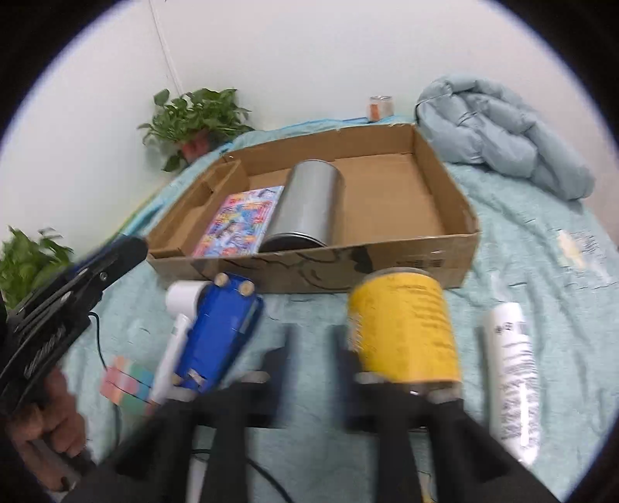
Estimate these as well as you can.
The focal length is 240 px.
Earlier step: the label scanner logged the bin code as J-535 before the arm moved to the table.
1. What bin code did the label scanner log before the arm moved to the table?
The scanner logged the bin code J-535.
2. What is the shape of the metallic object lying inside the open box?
A cylinder
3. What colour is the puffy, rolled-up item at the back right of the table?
The puffy item is greyish blue.
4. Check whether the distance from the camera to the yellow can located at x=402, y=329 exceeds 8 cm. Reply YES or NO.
YES.
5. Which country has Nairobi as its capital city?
Kenya
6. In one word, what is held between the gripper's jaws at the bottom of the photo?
Nothing
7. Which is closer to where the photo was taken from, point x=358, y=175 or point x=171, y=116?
Pretty sure it's point x=358, y=175.
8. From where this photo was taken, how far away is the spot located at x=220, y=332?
Roughly 20.9 cm.
